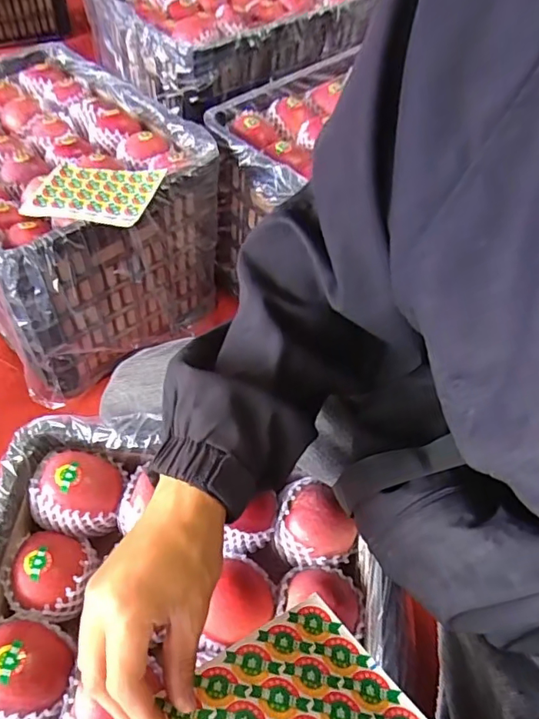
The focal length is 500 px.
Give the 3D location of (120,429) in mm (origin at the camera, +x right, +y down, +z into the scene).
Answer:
(-152, 77, 493)

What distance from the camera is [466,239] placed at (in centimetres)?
26.9

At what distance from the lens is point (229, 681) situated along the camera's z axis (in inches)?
10.97

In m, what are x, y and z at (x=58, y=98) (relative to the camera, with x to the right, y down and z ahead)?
(-0.374, -0.425, 0.964)

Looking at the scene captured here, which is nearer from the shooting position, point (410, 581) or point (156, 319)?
point (410, 581)

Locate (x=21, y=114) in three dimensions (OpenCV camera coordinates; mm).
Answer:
(-432, -396, 943)

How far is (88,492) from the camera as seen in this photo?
454mm

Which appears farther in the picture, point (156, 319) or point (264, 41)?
point (264, 41)

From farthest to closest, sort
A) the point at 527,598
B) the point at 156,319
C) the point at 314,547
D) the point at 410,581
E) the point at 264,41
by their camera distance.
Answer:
the point at 264,41
the point at 156,319
the point at 314,547
the point at 410,581
the point at 527,598

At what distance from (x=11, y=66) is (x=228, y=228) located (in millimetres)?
487

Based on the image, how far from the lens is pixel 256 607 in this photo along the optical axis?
16.00 inches

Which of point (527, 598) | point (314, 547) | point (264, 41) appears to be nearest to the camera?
point (527, 598)

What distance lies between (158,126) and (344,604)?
2.681 feet

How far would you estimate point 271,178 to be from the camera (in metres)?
0.828

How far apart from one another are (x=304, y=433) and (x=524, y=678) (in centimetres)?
22.0

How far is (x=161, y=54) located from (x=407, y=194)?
3.359ft

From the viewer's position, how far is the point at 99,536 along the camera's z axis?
0.469m

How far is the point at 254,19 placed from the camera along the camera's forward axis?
1.285m

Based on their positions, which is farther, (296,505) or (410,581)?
(296,505)

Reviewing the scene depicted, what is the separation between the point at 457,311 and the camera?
11.06 inches

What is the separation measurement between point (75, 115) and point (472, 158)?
2.826 feet

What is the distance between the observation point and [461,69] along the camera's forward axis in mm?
244

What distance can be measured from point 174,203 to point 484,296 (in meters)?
0.634
